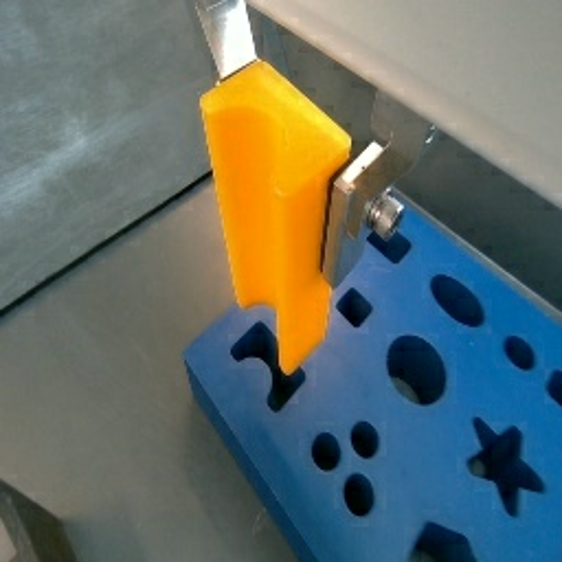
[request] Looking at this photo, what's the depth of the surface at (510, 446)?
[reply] 0.229 meters
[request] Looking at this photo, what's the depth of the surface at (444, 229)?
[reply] 0.387 meters
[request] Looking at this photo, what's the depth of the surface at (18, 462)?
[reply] 0.255 meters
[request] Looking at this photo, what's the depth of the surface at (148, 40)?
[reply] 0.389 meters
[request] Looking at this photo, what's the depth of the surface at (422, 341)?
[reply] 0.260 meters
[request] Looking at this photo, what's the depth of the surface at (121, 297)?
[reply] 0.331 meters
